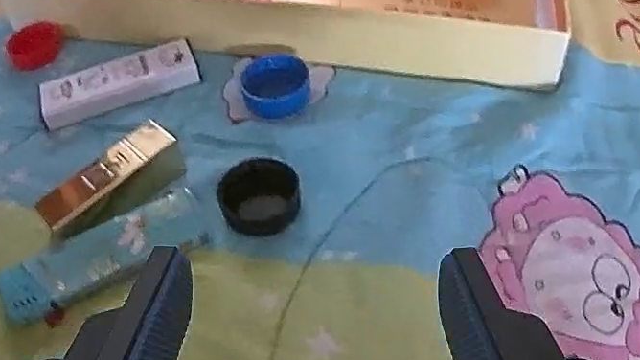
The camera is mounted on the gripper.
So in this shot, is the red cap at x=34, y=45 right or left of the blue cap at x=274, y=84?
a: right
b: left
b

Quick check: is the blue cap at x=274, y=84 less than 0.7 inches wide?
a: No
b: Yes
a

